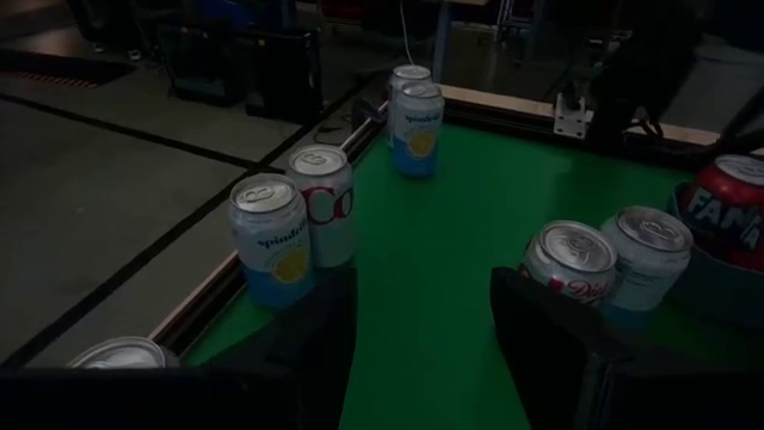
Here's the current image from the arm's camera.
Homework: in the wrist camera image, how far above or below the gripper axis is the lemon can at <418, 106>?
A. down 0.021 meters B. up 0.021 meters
B
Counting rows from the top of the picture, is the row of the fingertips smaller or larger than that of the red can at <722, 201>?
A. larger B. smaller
A
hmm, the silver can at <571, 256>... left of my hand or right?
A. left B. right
B
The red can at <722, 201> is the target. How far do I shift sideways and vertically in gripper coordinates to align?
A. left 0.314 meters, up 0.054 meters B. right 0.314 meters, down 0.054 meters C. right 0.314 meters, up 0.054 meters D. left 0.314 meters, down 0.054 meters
B
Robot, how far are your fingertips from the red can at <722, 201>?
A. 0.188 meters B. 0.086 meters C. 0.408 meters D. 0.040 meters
C
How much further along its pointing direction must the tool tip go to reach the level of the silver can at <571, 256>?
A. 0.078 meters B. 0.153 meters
B
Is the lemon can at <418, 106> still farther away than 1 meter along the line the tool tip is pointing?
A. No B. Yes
A
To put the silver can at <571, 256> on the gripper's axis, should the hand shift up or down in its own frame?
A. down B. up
A
